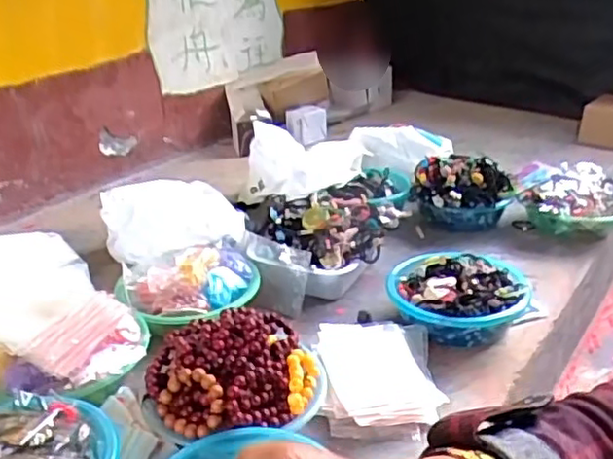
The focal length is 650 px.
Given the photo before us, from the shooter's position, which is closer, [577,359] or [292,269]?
[292,269]

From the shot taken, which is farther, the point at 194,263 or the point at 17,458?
the point at 194,263

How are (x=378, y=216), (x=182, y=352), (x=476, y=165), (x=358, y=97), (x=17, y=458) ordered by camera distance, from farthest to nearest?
(x=358, y=97) > (x=476, y=165) > (x=378, y=216) > (x=182, y=352) > (x=17, y=458)

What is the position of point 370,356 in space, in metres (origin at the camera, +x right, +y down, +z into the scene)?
(0.096, 0.190, 0.980)

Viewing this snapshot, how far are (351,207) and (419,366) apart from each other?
1.194 feet

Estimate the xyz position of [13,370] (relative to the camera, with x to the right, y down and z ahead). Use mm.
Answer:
(-392, 189, 873)

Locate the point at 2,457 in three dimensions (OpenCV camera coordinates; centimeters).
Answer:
(-33.8, 25.4, 72.7)

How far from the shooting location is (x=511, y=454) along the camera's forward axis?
27.4 centimetres

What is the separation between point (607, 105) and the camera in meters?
1.94

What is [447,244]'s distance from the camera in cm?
137.9

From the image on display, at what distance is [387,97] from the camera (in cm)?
238.2

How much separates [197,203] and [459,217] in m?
0.56

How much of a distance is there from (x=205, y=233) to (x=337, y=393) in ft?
2.08

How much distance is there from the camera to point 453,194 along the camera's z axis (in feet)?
4.42

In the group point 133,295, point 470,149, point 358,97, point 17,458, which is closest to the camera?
point 17,458

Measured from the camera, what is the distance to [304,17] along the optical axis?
8.239ft

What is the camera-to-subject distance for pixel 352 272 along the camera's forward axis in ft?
3.79

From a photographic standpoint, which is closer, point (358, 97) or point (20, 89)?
point (20, 89)

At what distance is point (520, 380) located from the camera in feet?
3.19

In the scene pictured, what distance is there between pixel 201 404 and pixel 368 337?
31.8 centimetres

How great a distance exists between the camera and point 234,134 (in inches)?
80.74

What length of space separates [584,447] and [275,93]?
72.40 inches

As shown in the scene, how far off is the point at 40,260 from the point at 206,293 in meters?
0.40
